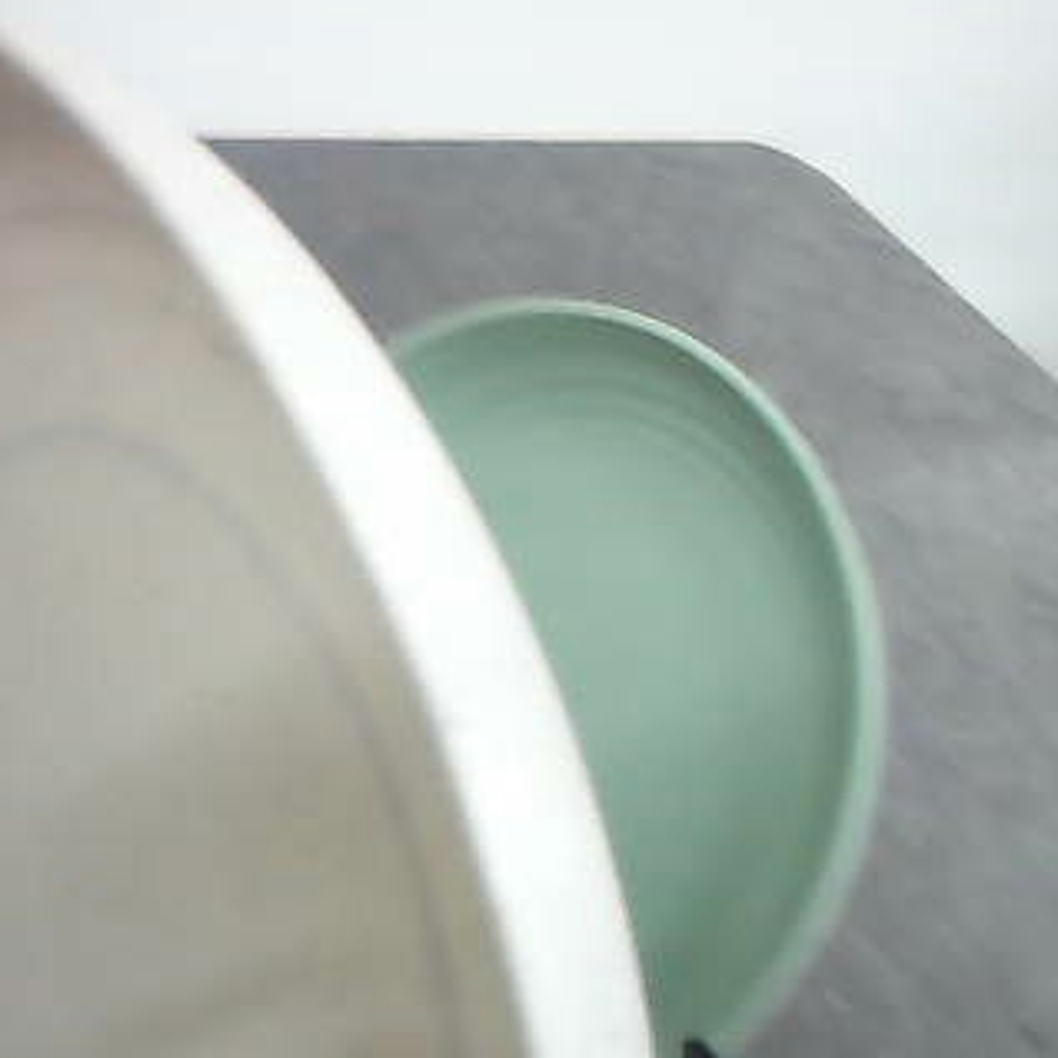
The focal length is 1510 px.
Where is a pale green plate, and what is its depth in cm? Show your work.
Location: (670, 530)
Opposite edges: (570, 299), (814, 950)
Span in the image = √((814 − 570)² + (950 − 299)²) = 695 px
Real span ≈ 16.5 cm
Depth = focal length × real span ÷ span in the image = 1510 × 16.5 ÷ 695 = 35.8 cm
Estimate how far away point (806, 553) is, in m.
0.33
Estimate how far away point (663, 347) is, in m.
0.35
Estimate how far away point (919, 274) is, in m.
0.89
